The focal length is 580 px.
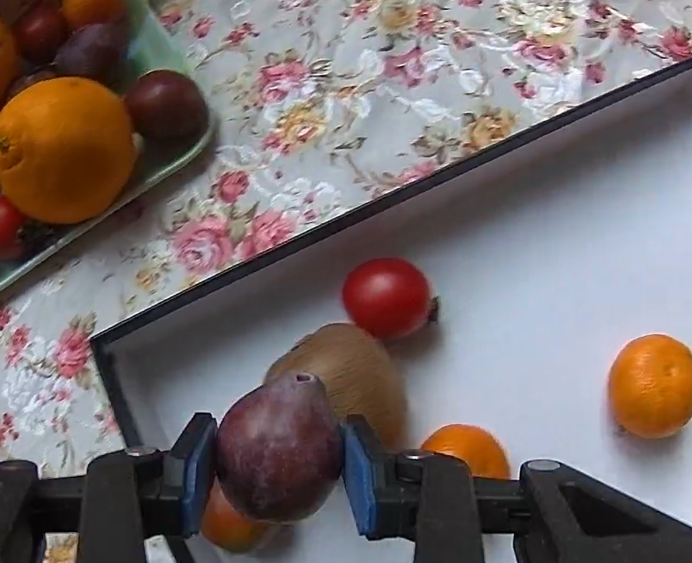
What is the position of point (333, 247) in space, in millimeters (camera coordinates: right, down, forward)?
(-5, -14, 245)

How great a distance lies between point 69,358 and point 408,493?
217mm

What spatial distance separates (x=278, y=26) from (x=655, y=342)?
251 millimetres

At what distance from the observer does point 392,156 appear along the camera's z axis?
275mm

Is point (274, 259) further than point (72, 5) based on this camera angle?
No

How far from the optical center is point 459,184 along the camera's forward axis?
0.248 metres

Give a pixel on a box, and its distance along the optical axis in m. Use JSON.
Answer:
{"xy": [541, 151], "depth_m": 0.256}

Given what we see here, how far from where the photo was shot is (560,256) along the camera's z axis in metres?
0.257

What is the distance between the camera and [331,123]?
11.07 inches

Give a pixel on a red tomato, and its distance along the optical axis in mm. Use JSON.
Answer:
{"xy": [386, 297], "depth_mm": 228}

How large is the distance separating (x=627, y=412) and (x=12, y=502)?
22.4 cm

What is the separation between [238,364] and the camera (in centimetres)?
25.1

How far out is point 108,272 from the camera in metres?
0.269

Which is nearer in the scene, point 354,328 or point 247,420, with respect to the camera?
point 247,420

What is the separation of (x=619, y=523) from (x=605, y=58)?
28.3 centimetres

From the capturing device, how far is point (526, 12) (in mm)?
294

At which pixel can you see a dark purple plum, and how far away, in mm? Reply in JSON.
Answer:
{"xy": [278, 454], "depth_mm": 123}

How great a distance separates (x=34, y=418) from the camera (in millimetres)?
250

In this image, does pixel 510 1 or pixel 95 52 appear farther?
pixel 510 1

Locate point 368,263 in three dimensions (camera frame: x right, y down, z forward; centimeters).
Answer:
(0.9, -0.7, 23.5)

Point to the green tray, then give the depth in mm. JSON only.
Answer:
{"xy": [161, 167], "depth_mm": 277}
